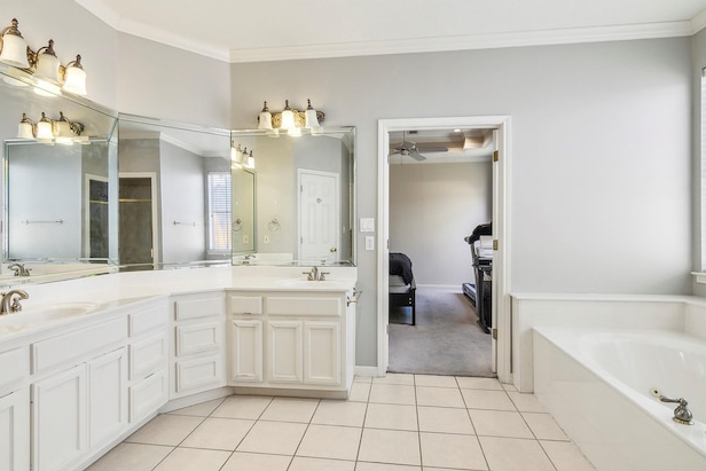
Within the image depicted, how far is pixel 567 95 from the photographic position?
8.60 feet

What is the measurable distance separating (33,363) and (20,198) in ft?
3.33

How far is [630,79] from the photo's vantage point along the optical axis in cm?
257

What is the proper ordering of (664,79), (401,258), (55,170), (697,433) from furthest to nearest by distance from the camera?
(401,258) → (664,79) → (55,170) → (697,433)

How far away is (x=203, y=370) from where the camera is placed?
2.33 metres

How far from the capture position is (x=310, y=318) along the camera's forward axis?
2359 mm

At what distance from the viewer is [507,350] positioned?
2.67 metres

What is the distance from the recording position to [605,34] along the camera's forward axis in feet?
8.40

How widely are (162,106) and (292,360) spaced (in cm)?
226

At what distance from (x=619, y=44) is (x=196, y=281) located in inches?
150

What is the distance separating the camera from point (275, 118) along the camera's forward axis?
2857 millimetres

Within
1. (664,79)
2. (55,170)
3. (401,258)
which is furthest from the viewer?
(401,258)

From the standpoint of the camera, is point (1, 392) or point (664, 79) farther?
point (664, 79)

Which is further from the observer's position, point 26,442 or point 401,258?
point 401,258

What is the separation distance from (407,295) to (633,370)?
97.4 inches

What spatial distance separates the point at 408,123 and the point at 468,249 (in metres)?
4.40

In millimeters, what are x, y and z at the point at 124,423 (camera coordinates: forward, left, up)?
(1819, 1258, -1034)

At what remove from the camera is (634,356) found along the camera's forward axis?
85.5 inches

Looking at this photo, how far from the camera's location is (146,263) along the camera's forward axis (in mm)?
2585

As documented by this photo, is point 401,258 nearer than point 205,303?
No

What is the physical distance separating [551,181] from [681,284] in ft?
4.10

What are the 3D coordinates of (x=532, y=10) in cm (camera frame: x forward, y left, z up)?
(236, -127, 159)

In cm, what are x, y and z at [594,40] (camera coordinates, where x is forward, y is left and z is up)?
(258, -186, 150)
